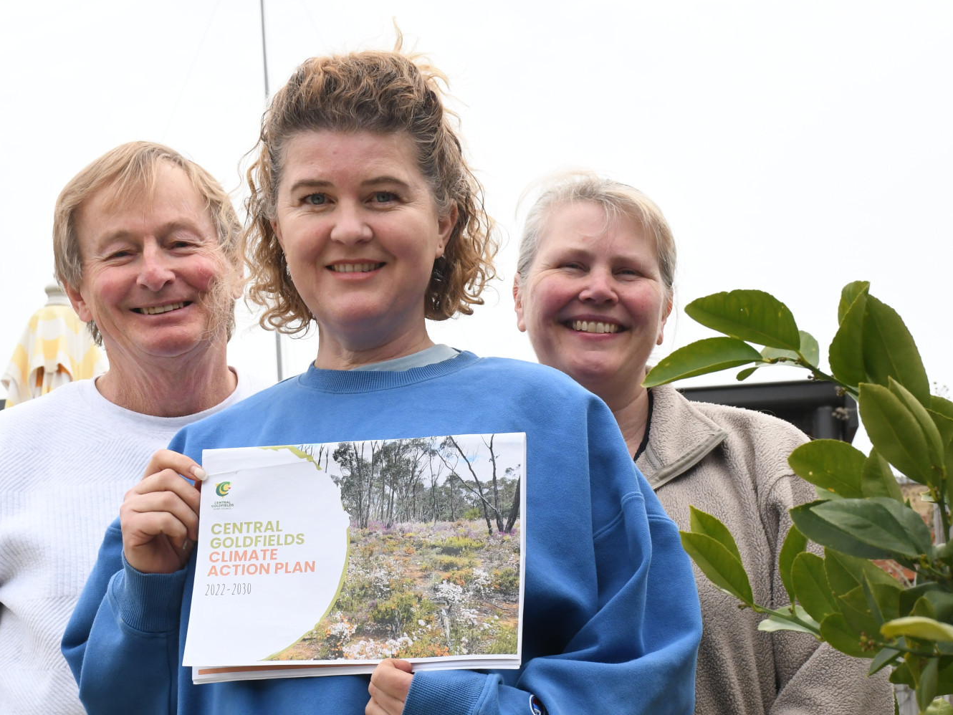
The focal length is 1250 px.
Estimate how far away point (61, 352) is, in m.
3.295
